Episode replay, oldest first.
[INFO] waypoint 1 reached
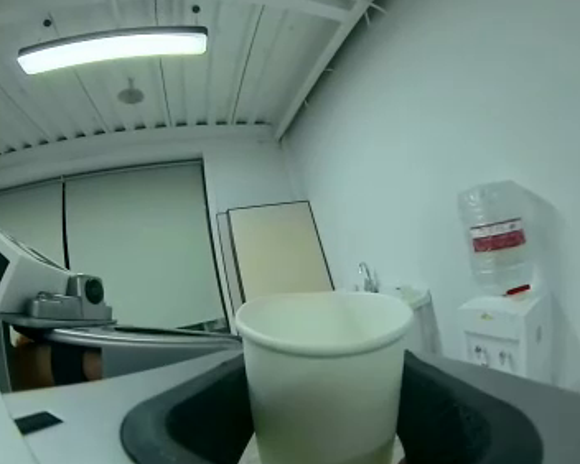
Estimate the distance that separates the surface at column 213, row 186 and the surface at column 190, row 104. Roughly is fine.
In the real scene, the surface at column 213, row 186 and the surface at column 190, row 104 are separated by 3 ft, point to point.
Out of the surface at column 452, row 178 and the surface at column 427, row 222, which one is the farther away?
Seen from the camera, of the surface at column 452, row 178 and the surface at column 427, row 222 the further one is the surface at column 427, row 222.
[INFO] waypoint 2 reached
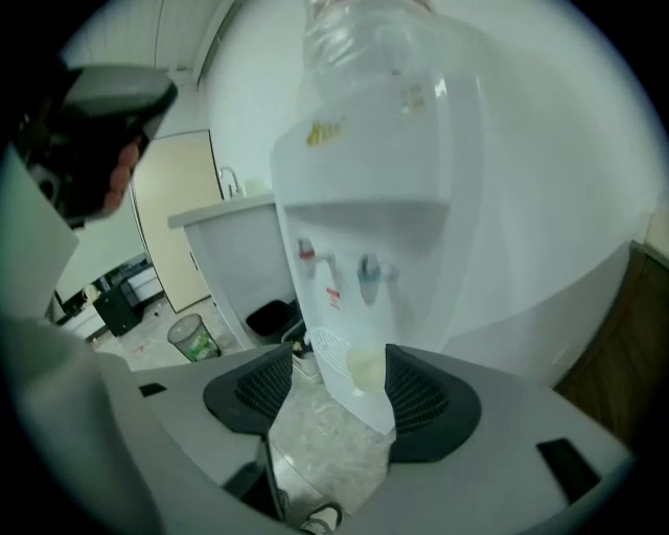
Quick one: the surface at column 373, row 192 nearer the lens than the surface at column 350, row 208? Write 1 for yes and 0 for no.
1
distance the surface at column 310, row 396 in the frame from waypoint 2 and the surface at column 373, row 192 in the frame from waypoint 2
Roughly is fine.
From the surface at column 310, row 396 in the frame from waypoint 2 to the surface at column 373, row 192 in the frame from waypoint 2 it is 3 ft.
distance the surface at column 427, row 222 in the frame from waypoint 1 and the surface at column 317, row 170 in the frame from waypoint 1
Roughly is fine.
distance from the surface at column 427, row 222 in the frame from waypoint 1 to the surface at column 317, row 170 in the frame from waypoint 1 is roughly 5 ft
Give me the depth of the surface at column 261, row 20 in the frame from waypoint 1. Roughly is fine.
The surface at column 261, row 20 in the frame from waypoint 1 sits 5 ft from the camera.
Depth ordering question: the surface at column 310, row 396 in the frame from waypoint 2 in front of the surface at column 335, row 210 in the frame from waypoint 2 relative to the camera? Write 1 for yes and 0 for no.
0
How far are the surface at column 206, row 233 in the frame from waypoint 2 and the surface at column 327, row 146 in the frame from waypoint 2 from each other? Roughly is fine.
The direct distance between the surface at column 206, row 233 in the frame from waypoint 2 and the surface at column 327, row 146 in the frame from waypoint 2 works out to 2 ft.
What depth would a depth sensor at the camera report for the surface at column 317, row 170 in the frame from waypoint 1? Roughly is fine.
The distance from the camera to the surface at column 317, row 170 in the frame from waypoint 1 is 8 ft.
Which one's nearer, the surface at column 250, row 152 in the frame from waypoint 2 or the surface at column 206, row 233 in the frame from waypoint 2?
Of the surface at column 206, row 233 in the frame from waypoint 2 and the surface at column 250, row 152 in the frame from waypoint 2, the one nearer the lens is the surface at column 206, row 233 in the frame from waypoint 2.
